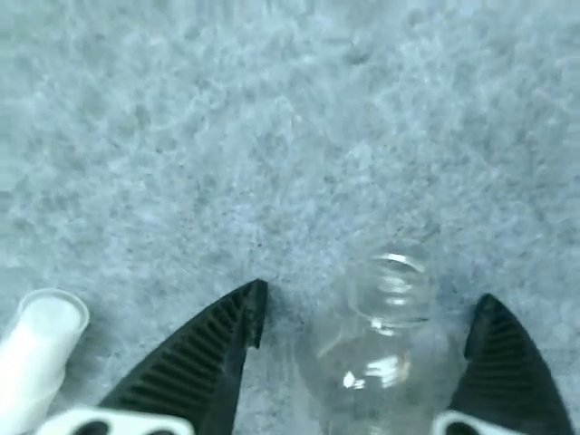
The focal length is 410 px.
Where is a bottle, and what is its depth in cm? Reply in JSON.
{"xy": [379, 367], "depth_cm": 11.9}
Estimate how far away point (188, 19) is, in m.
0.091
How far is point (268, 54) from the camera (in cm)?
9.3
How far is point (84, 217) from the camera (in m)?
0.110
